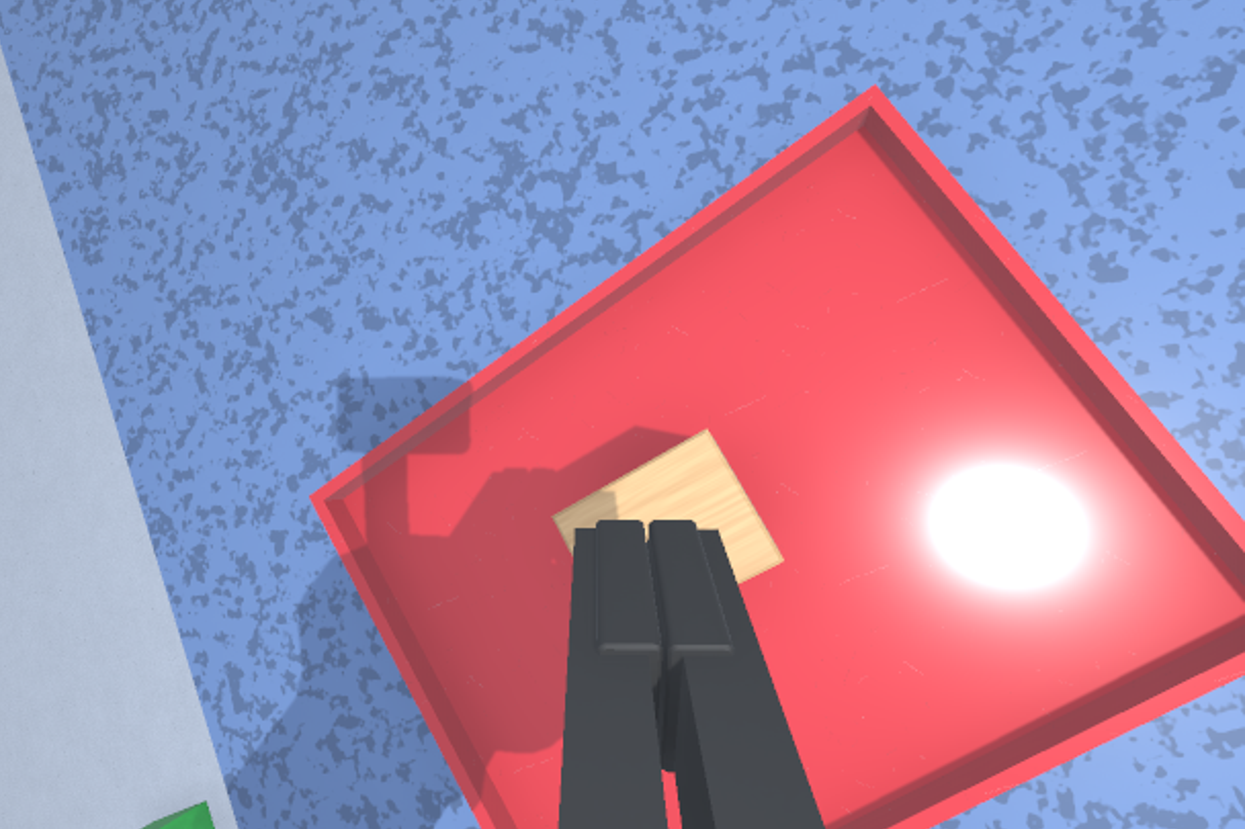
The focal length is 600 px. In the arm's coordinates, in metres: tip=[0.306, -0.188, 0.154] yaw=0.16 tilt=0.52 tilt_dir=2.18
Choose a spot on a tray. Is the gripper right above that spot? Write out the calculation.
Tray: at (883, 484)
Going straight down, the gripper lands at: (675, 541)
Offset right in the picture ≈ 0.069 m
Offset up in the picture ≈ 0.016 m
Picture right, in the arm's axes = (cos(yaw), sin(yaw)) = (cos(0.16), sin(0.16)) = (0.987, 0.159)
Picture up, in the arm's axes = (-sin(yaw), cos(yaw)) = (-0.159, 0.987)
Move = offset right * picture right + offset up * picture up = 0.069 * (0.987, 0.159) + 0.016 * (-0.159, 0.987) = (0.066, 0.027) m
Goal = tip + move = (0.306, -0.188) + (0.066, 0.027) = (0.372, -0.161) m
Distance to move = sqrt(0.066^2 + 0.027^2) = 0.071 m
Lined up (within 0.02 m)? 0.071 >= 0.02, so no
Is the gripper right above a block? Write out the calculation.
Block: at (682, 496)
Going straight down, the gripper lands at: (675, 541)
Offset right in the picture ≈ 0.002 m
Offset up in the picture ≈ 0.013 m
Picture right, in the arm's axes = (cos(yaw), sin(yaw)) = (cos(0.16), sin(0.16)) = (0.987, 0.159)
Picture up, in the arm's axes = (-sin(yaw), cos(yaw)) = (-0.159, 0.987)
Move = offset right * picture right + offset up * picture up = 0.002 * (0.987, 0.159) + 0.013 * (-0.159, 0.987) = (0.000, 0.013) m
Goal = tip + move = (0.306, -0.188) + (0.000, 0.013) = (0.306, -0.175) m
Distance to move = sqrt(0.000^2 + 0.013^2) = 0.013 m
Lined up (within 0.02 m)? 0.013 < 0.02, so yes
